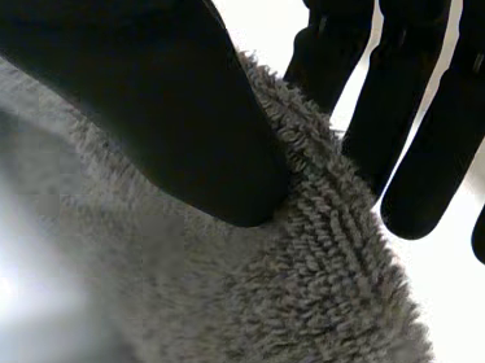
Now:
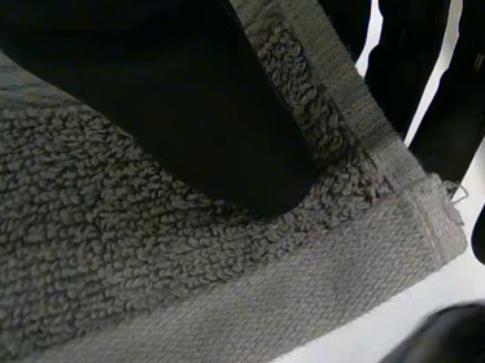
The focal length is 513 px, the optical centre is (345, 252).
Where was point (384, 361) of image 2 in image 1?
out of view
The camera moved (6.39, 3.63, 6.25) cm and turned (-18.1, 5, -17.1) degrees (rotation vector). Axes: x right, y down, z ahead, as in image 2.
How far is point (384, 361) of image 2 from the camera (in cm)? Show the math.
In image 1: out of view, so can't triangulate
Depth ≈ 30.6 cm
